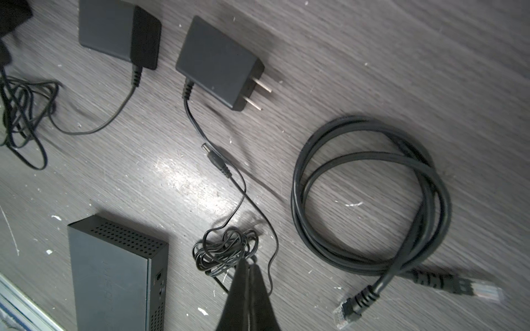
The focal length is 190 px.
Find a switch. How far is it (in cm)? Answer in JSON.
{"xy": [114, 272], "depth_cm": 19.0}
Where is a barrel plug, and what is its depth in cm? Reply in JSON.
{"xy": [214, 157], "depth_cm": 15.8}
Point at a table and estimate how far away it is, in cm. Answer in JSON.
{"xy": [373, 57], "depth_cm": 11.9}
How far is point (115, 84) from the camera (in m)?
0.170
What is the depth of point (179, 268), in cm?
20.0
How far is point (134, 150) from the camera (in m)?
0.181
